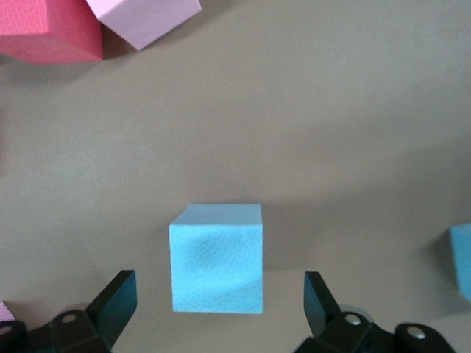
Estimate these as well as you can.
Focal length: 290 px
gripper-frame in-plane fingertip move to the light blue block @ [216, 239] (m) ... left by 0.003 / up by 0.025
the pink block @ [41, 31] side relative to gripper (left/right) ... left
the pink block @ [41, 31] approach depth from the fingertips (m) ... 0.021
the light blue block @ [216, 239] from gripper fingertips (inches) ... 1.1
